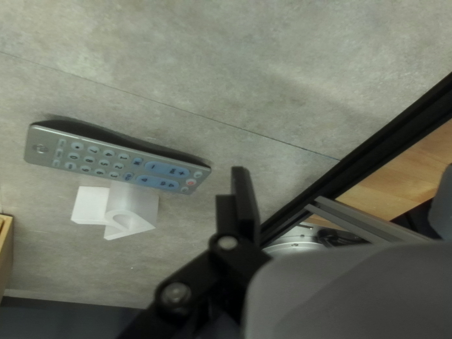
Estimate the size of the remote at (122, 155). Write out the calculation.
True size ≈ 14.9 cm
Edges: (27, 136), (208, 174)
Size in the image = sqrt((208 - 27)^2 + (174 - 136)^2) = 185 px
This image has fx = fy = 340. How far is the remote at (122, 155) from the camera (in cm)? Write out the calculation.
Depth = focal length * true size / size in the image = 340 * 14.9 / 185 = 27.4 cm
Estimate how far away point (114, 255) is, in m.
0.51
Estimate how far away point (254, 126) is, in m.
0.29
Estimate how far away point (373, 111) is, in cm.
27.8
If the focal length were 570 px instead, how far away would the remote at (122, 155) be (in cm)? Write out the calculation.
Depth = focal length * true size / size in the image = 570 * 14.9 / 185 = 45.9 cm
